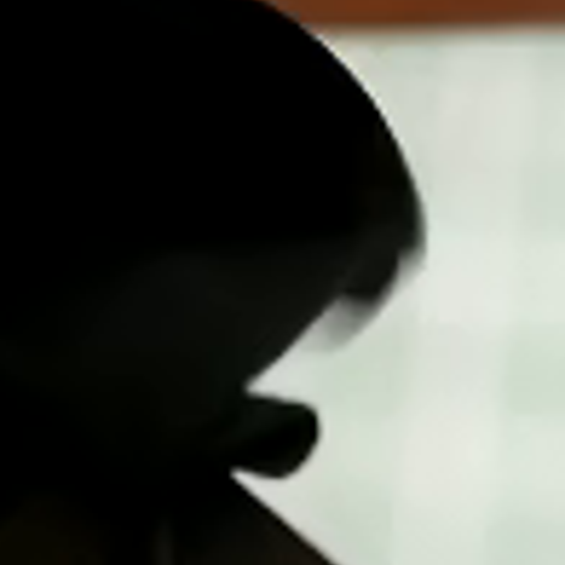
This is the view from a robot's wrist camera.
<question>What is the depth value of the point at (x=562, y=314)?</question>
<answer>It's roughly 58.4 centimeters from the lens.</answer>
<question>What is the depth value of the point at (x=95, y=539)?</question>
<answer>It's roughly 15.3 centimeters from the lens.</answer>
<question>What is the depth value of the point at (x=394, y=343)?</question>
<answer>It's roughly 59.4 centimeters from the lens.</answer>
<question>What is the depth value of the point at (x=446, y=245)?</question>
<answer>It's roughly 60.3 centimeters from the lens.</answer>
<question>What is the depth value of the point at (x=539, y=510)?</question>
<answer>It's roughly 56.5 centimeters from the lens.</answer>
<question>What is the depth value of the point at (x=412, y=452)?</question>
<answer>It's roughly 58.1 centimeters from the lens.</answer>
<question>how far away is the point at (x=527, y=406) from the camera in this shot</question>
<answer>Roughly 57.6 centimeters.</answer>
